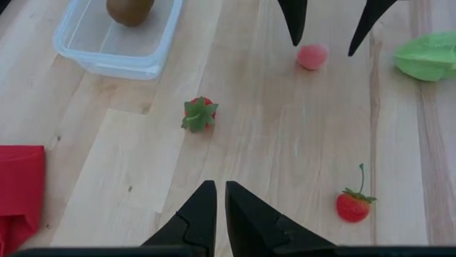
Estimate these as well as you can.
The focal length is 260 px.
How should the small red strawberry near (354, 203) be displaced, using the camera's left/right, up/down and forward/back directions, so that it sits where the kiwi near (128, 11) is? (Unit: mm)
left by 218 mm, up by 210 mm, forward by 86 mm

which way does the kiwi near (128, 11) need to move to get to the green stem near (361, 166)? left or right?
right

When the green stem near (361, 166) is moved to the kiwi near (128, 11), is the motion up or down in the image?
up

